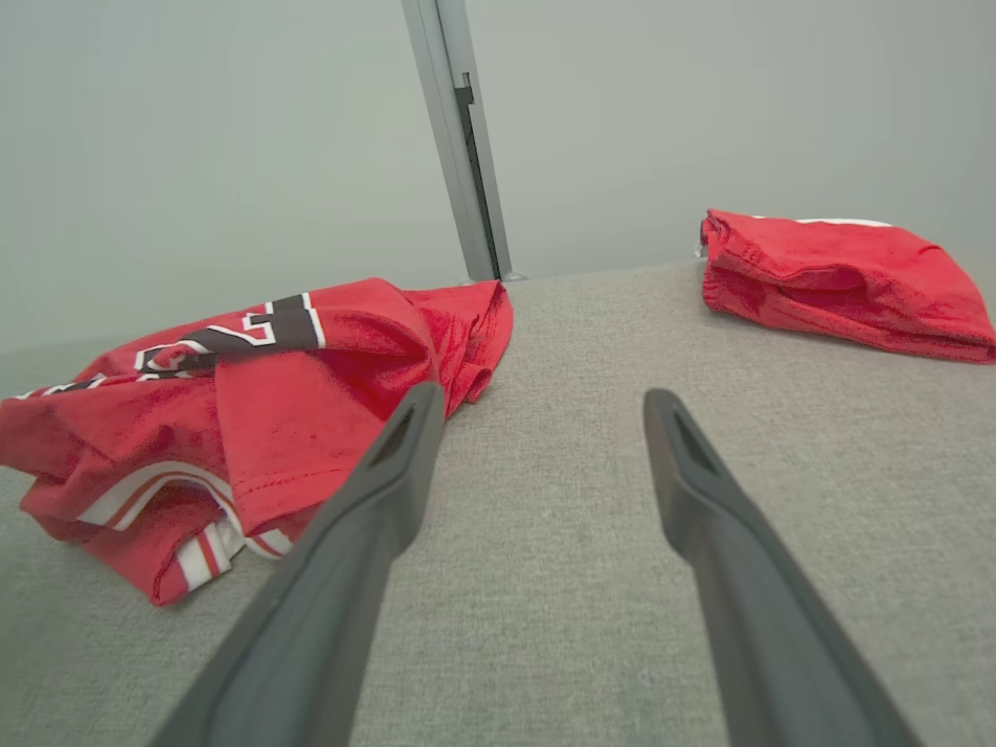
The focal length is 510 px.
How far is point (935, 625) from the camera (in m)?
0.155
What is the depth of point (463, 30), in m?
0.566
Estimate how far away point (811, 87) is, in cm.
58.0
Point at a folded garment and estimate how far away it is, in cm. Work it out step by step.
Position in the image: (844, 276)
Edge pixels: (707, 262), (983, 302)
Size in the image = √((983 - 707)² + (302 - 262)²) = 279 px
Real size ≈ 14.2 cm
Depth = focal length × real size / size in the image = 510 × 14.2 / 279 = 26.0 cm
